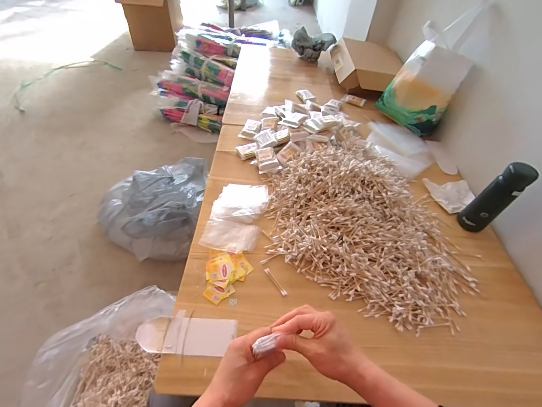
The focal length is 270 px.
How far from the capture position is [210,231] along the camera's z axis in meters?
0.612

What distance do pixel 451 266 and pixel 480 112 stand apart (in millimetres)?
477

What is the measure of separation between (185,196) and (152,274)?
0.338 m

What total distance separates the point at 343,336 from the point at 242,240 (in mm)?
321

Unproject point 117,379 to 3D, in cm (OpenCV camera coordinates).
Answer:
(-43.9, 50.2, 75.8)

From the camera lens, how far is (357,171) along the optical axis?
64.9 centimetres

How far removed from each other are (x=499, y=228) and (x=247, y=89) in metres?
0.931

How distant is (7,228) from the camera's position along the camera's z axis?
1.234 m

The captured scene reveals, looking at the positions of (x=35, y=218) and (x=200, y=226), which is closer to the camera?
(x=200, y=226)

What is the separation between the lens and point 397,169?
740mm

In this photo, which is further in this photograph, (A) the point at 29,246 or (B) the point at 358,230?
(A) the point at 29,246

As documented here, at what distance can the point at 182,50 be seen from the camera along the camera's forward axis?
63.42 inches

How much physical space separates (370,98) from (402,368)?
2.791ft

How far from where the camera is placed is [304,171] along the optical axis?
65.3 centimetres

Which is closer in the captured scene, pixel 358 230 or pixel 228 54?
pixel 358 230

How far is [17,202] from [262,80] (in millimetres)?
1312

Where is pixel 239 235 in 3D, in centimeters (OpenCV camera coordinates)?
(-7.3, 7.5, 61.6)

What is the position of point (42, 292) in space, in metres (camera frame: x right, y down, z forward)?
(-0.935, 0.366, 1.088)

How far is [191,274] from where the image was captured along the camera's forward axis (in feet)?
1.835

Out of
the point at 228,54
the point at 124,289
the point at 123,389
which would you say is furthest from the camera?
the point at 228,54

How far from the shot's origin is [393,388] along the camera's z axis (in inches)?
12.26

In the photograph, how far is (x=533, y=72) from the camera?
0.598 meters

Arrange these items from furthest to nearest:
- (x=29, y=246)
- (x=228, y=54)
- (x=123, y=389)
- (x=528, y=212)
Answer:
1. (x=228, y=54)
2. (x=29, y=246)
3. (x=123, y=389)
4. (x=528, y=212)
